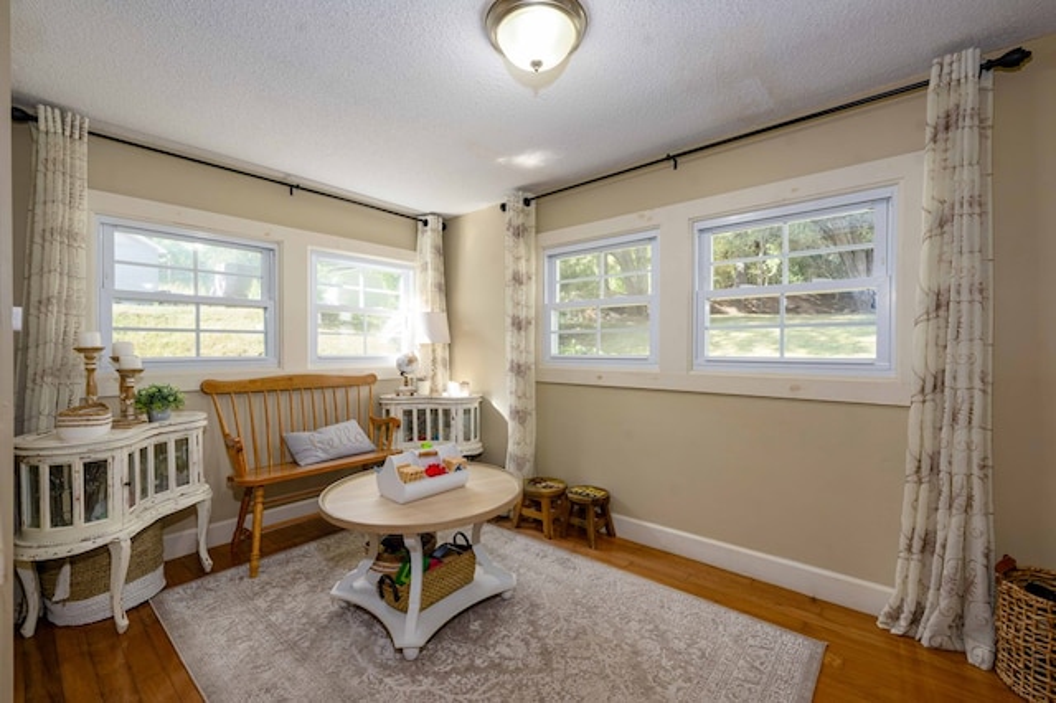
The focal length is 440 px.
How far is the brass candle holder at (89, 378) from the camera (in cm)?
213.3
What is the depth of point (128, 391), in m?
2.297
